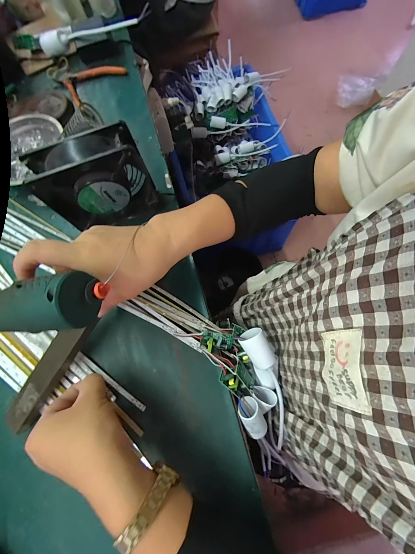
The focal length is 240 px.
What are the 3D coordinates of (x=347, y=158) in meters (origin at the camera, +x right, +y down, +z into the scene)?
(0.138, -0.116, 0.240)

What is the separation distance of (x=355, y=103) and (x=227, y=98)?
3.677 ft

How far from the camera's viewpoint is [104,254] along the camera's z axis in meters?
0.207

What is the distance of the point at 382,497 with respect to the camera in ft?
0.617

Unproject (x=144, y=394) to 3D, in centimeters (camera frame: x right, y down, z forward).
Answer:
(-7.6, 14.3, 29.6)

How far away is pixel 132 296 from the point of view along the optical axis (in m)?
0.243

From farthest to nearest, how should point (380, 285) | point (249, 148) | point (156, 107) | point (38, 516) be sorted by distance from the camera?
point (249, 148) → point (156, 107) → point (38, 516) → point (380, 285)

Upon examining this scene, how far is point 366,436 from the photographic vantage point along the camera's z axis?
171 mm

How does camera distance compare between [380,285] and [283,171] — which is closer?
[380,285]

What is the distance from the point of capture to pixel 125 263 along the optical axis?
0.216m

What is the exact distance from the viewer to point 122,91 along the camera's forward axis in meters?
0.433

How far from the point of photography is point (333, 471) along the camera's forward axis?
229 millimetres

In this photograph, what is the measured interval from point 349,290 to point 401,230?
55mm

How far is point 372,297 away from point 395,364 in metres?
0.047

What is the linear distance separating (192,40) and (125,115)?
2.691 feet

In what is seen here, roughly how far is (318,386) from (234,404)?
0.347ft

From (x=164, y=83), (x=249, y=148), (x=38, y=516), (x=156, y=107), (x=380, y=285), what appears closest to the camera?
(x=380, y=285)

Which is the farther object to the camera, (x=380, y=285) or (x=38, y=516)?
(x=38, y=516)

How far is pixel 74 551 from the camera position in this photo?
0.272m

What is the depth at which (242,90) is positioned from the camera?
75.0 cm

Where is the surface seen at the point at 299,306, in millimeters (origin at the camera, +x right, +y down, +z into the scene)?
(101, 32, 267)

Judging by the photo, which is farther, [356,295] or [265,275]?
[265,275]

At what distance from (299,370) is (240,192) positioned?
0.674 ft
